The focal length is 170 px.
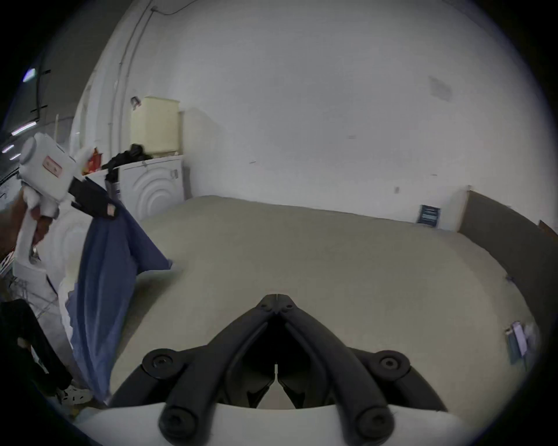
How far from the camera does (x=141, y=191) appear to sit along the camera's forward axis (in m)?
0.810

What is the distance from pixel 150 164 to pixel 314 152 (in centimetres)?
107.8

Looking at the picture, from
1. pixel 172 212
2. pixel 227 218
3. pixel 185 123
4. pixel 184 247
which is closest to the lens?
pixel 184 247

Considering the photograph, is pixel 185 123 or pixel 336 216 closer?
pixel 336 216

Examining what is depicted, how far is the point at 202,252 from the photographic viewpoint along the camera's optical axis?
0.513 meters

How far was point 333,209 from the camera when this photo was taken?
3.383ft

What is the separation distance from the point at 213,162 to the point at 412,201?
1.461 meters

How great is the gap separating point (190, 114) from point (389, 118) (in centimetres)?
148.3

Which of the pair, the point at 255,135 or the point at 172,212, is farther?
the point at 255,135

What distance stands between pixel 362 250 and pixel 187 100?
1.672 metres

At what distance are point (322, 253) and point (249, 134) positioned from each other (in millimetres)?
924

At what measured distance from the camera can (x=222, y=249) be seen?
538 millimetres

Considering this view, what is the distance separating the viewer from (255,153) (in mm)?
1050

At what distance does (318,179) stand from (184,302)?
0.941 metres

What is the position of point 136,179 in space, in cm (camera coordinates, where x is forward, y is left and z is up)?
(75.4, 89.5, 27.8)

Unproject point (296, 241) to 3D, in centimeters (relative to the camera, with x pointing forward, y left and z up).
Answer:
(60.8, -6.5, -6.7)

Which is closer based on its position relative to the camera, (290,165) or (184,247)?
(184,247)

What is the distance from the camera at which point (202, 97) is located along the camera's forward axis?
3.241 feet

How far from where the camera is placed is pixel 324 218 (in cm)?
85.4

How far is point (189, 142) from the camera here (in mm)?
1167

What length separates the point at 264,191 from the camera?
1130 millimetres

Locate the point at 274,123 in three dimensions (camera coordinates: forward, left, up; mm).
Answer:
(940, 32, 642)

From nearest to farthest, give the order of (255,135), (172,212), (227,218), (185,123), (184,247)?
(184,247)
(227,218)
(172,212)
(255,135)
(185,123)
